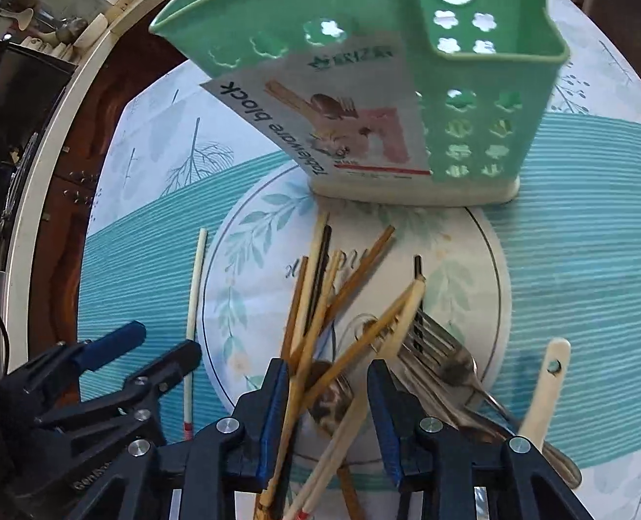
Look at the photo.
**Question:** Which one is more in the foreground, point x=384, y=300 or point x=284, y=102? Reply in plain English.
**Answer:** Pretty sure it's point x=284, y=102.

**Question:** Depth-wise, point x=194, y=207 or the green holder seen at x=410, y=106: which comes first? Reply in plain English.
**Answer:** The green holder seen at x=410, y=106 is closer to the camera.

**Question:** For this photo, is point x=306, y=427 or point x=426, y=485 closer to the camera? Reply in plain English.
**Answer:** Point x=426, y=485 is in front.

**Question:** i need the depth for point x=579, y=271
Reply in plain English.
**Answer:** It's roughly 12.2 cm from the lens.

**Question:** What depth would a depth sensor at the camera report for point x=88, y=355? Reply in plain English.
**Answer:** 13.8 cm from the camera.

